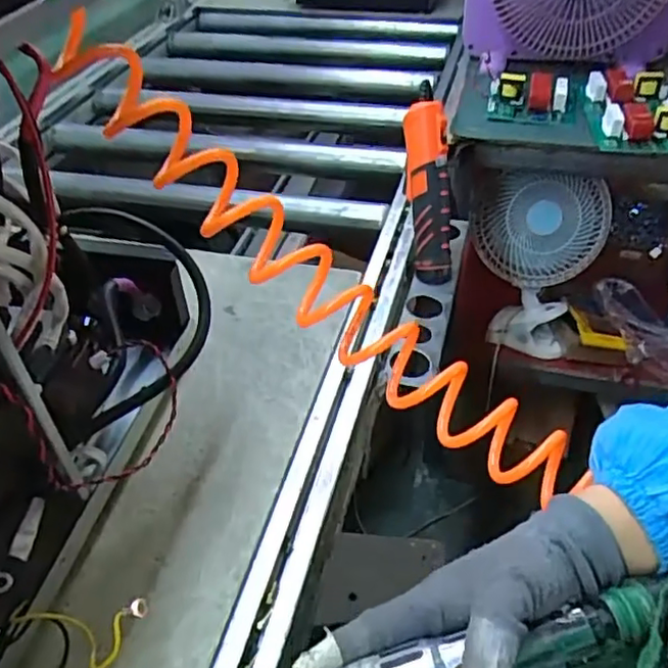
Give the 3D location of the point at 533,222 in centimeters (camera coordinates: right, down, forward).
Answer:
(31.2, -17.4, 99.1)

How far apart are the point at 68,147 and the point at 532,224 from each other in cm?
73.7

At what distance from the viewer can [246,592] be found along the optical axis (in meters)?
0.440

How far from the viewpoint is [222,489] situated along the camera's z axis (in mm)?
497

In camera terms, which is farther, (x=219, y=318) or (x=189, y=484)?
(x=219, y=318)

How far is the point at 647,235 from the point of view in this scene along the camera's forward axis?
126.7cm

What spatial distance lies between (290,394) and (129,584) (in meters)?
0.204

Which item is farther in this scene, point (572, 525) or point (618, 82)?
point (618, 82)

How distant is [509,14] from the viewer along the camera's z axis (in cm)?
94.3

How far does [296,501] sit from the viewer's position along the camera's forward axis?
49.7 centimetres

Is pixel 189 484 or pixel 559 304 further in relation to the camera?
pixel 559 304

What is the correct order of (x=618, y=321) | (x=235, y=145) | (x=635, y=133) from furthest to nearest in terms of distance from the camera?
1. (x=618, y=321)
2. (x=235, y=145)
3. (x=635, y=133)

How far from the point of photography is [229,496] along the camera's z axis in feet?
1.610

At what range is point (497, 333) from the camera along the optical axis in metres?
1.117

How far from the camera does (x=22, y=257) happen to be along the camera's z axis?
38.0 centimetres

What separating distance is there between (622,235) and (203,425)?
1035 mm

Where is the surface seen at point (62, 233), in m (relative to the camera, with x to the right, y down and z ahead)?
(-0.230, -0.085, 0.540)

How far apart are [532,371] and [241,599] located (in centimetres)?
81.6

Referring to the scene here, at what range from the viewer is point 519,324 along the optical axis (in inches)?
43.53

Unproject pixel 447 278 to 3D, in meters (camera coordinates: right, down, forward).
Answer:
(0.127, -0.062, 0.710)

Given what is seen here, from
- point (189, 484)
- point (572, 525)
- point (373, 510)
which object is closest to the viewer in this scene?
point (572, 525)

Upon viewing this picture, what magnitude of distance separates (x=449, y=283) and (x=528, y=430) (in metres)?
0.590

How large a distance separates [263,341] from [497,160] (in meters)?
0.467
